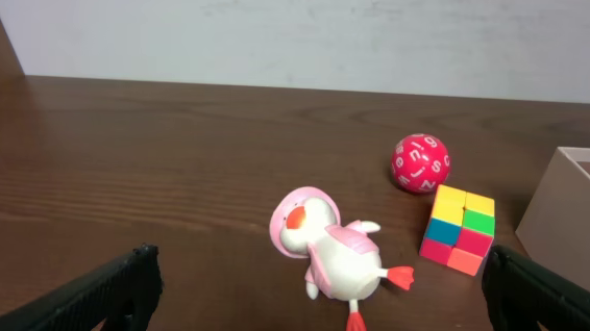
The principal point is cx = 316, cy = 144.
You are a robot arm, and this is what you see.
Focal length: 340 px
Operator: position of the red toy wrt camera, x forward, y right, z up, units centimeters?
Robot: (34.5, 10.5, -1.7)
